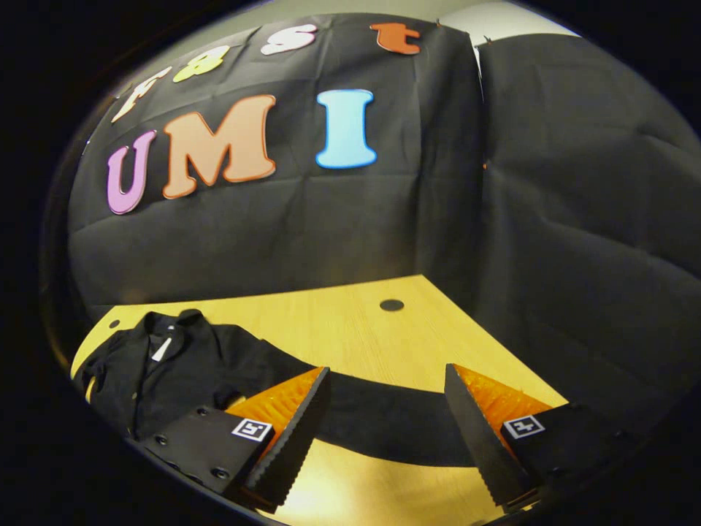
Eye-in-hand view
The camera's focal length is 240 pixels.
Input: dist the point at (x=454, y=355) to the point at (x=437, y=228) in mm? Answer in JSON.
Output: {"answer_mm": 504}
Input: How much deeper does the point at (x=261, y=203) sit in the image than the point at (x=454, y=355) in mm? Answer in JSON.
Output: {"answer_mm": 285}
Input: Need depth of the point at (x=437, y=228) from the camera. [mm] Answer in JSON.
Output: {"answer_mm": 716}
Input: How far into the scene is the point at (x=350, y=191), counting from the camera in mm? Answer in JSON.
Output: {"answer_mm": 634}
Input: From the camera, how far is the point at (x=557, y=164) in mm? Answer in JSON.
Output: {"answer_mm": 451}
